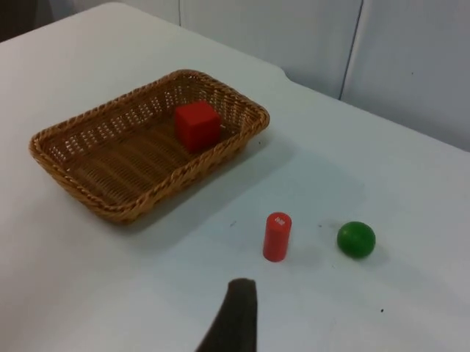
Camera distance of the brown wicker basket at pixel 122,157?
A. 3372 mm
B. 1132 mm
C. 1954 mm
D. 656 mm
D. 656 mm
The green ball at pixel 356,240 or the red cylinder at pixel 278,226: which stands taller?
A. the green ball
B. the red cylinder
B. the red cylinder
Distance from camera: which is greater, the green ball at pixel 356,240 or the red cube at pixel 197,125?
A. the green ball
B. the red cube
B. the red cube
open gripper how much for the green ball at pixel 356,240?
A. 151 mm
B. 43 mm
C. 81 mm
B. 43 mm
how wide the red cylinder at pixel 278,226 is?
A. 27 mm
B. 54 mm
A. 27 mm
